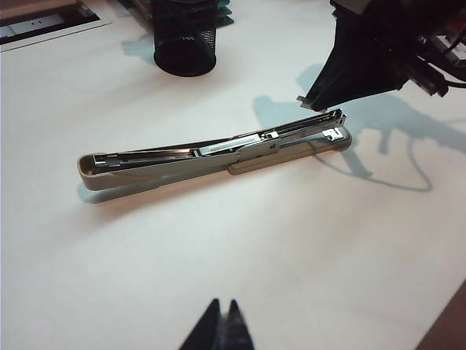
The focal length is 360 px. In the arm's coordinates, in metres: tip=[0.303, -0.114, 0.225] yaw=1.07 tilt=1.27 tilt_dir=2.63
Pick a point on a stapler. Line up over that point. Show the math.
Stapler: pixel (212, 149)
Spot straight below the gripper: below the image
Gap right in the image: about -0.031 m
Gap up in the image: about 0.221 m
Image right, in the arm's axes = (cos(yaw), sin(yaw)) = (cos(1.07), sin(1.07)) = (0.480, 0.877)
Image up, in the arm's axes = (-sin(yaw), cos(yaw)) = (-0.877, 0.480)
Move = gap right * image right + gap up * image up = -0.031 * (0.480, 0.877) + 0.221 * (-0.877, 0.480) = (-0.209, 0.079) m
Goal = tip + move = (0.303, -0.114) + (-0.209, 0.079) = (0.094, -0.035) m
Distance to move = sqrt((-0.209)^2 + 0.079^2) = 0.223 m
Lined up before the move (within 0.02 m)? 0.223 >= 0.02, so no
